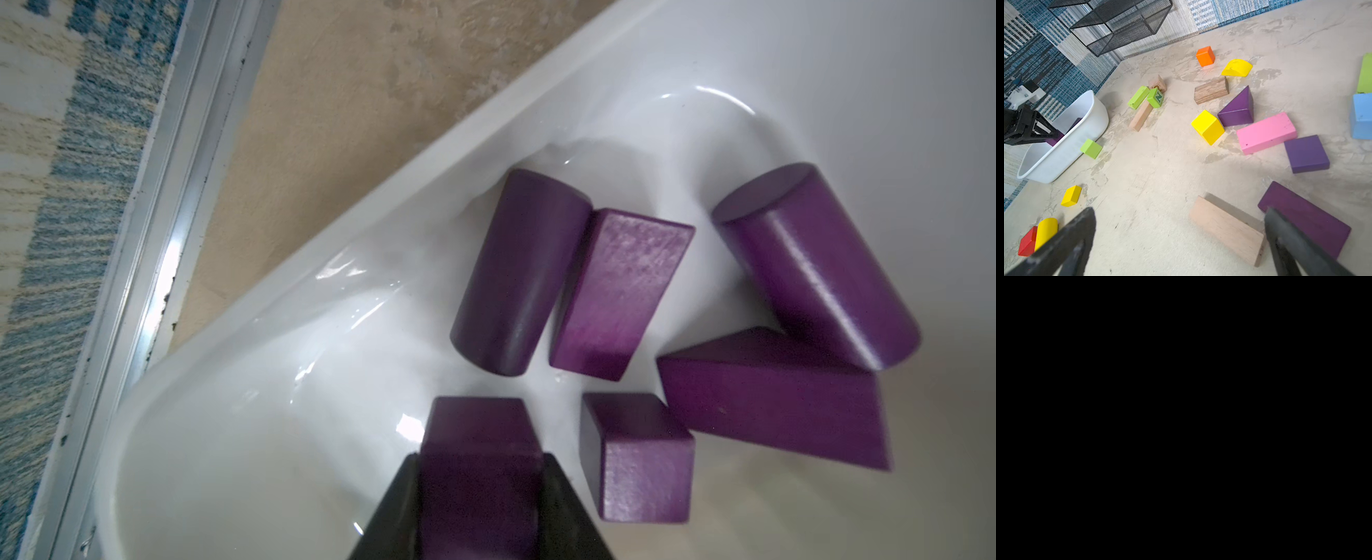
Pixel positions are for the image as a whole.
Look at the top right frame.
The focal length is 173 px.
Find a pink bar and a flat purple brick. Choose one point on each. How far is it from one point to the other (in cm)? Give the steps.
Pink bar: at (1266, 132), depth ≈ 20.2 cm
Flat purple brick: at (1310, 213), depth ≈ 14.3 cm
Offset across the image ≈ 6.0 cm
Depth offset = 20.2 - 14.3 = 5.9 cm
Distance = √(offset across the image² + depth offset²) = √(6.0² + 5.9²) = 8.4 cm
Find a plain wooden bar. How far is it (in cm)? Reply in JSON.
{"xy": [1227, 230], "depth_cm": 16.7}
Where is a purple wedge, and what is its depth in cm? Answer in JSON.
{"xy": [1237, 110], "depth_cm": 22.5}
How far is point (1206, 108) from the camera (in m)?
0.301
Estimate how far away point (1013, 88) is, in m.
0.556
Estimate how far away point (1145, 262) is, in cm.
20.5
